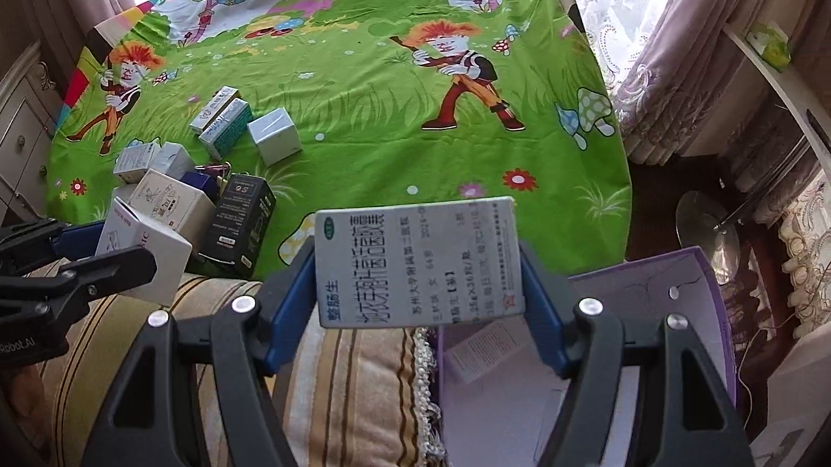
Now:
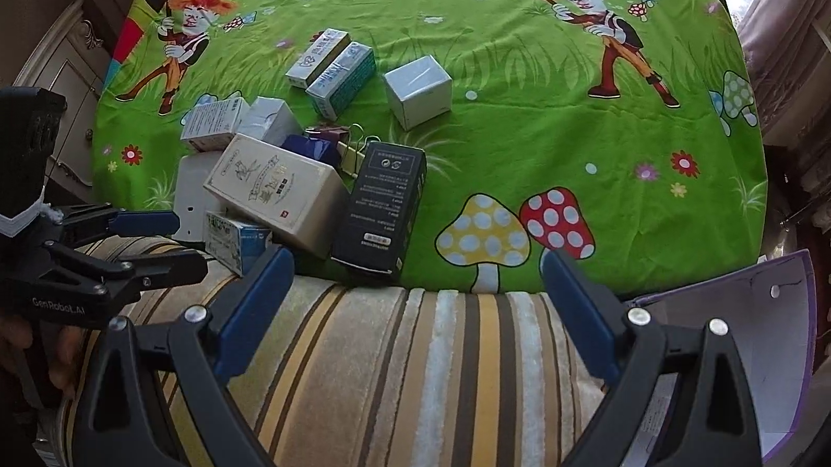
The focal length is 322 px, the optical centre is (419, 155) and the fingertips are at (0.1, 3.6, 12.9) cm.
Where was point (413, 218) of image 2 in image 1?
[261, 231]
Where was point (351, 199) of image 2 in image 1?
[214, 214]
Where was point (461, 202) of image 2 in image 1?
[299, 220]
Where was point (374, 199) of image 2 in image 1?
[228, 213]
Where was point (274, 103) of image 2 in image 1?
[175, 147]
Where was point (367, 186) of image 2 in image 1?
[225, 204]
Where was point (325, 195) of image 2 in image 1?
[198, 212]
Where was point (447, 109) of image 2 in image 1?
[298, 149]
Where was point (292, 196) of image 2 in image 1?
[176, 212]
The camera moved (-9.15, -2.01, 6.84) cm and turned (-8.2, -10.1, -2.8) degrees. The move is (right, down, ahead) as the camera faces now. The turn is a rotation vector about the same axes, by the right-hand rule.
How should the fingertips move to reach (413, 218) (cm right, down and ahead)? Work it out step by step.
Same point in image 1: (261, 231)
Lens distortion: too large to triangulate
Depth by eye ~ 21.3 cm
Right of the camera = (x - centre x) * depth / focal length = (413 - 419) * 21.3 / 322 = -0.4 cm
Down from the camera = (y - centre y) * depth / focal length = (218 - 155) * 21.3 / 322 = 4.2 cm
From the fingertips = (right, down, depth) - fingertips = (-0.4, 4.2, 21.3) - (0.1, 3.6, 12.9) = (-0.5, 0.6, 8.4) cm
Would the fingertips close on that exact spot? no
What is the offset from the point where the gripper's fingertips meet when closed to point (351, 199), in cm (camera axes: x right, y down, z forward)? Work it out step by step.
Same point in image 1: (214, 214)
Lens distortion: too large to triangulate
Depth by eye ~ 19.5 cm
Right of the camera = (x - centre x) * depth / focal length = (351 - 419) * 19.5 / 322 = -4.1 cm
Down from the camera = (y - centre y) * depth / focal length = (199 - 155) * 19.5 / 322 = 2.7 cm
From the fingertips = (right, down, depth) - fingertips = (-4.1, 2.7, 19.5) - (0.1, 3.6, 12.9) = (-4.2, -0.9, 6.6) cm
Would the fingertips close on that exact spot? no
